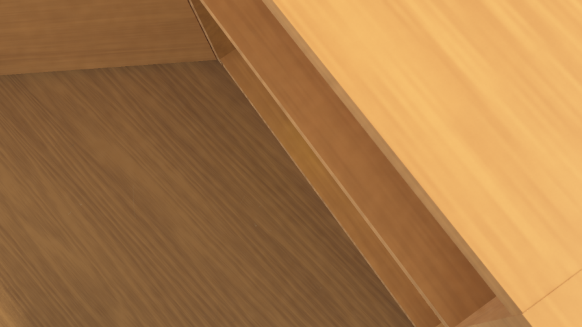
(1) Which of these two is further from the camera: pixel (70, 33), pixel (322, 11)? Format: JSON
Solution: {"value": "pixel (70, 33)"}
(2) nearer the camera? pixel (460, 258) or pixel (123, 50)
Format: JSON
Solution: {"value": "pixel (460, 258)"}
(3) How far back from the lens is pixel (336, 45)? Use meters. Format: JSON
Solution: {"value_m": 0.234}
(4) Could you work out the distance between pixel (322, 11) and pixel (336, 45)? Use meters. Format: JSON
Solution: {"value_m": 0.016}
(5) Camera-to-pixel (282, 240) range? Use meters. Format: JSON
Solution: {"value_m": 0.566}
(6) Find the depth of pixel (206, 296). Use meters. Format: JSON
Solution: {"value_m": 0.559}
